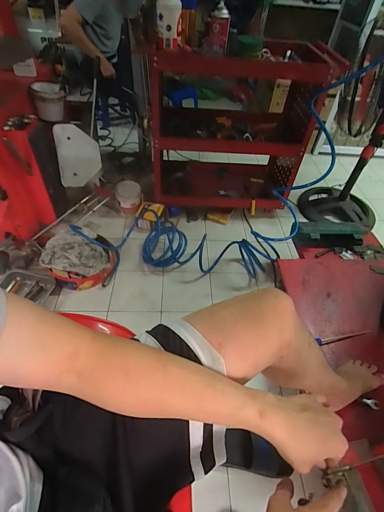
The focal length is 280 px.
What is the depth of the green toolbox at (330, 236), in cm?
113.8
